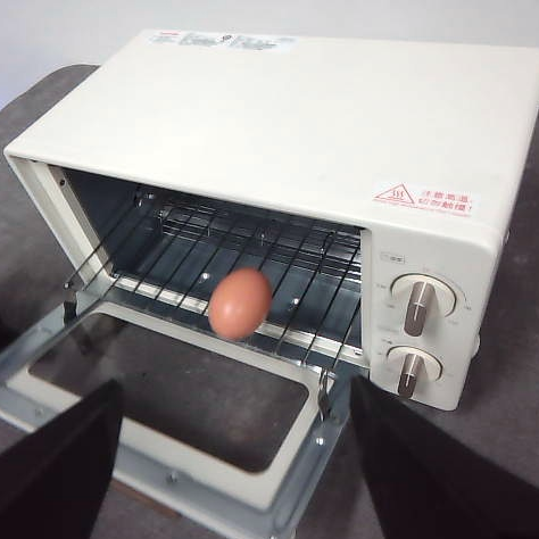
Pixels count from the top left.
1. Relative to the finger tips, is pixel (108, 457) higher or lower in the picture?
Lower
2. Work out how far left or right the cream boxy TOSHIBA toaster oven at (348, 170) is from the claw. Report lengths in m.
Right: 0.068m
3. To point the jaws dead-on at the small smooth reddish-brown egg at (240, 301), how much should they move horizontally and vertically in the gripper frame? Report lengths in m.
Right: 0.003m, down: 0.086m
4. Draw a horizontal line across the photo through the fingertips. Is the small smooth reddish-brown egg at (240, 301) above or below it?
Above
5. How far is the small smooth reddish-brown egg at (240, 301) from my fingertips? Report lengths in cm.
~25.5cm
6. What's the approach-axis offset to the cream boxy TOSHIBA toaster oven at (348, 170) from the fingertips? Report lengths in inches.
~8.1in
